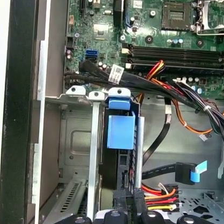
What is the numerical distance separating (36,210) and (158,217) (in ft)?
0.316

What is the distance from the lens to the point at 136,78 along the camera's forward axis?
233 mm

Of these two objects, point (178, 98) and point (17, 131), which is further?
point (178, 98)

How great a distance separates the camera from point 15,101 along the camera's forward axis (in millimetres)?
150

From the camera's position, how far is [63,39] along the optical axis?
294 millimetres

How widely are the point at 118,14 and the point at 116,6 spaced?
1.1 centimetres

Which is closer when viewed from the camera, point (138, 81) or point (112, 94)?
point (112, 94)

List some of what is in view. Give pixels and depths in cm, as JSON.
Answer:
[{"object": "disk", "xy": [120, 134], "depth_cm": 16.7}]

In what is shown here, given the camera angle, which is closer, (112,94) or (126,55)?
(112,94)

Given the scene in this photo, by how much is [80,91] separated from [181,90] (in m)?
0.142

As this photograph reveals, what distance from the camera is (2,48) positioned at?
323 millimetres

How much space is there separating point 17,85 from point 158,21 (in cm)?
23.7

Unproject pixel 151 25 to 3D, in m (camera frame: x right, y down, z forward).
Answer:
(0.058, -0.126, 0.308)

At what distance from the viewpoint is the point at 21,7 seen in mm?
151

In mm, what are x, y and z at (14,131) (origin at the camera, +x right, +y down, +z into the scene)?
(-68, 13, 150)

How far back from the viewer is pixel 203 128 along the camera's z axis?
0.320m

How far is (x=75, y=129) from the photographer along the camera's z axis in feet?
1.048

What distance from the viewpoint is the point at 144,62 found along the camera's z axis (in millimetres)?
293
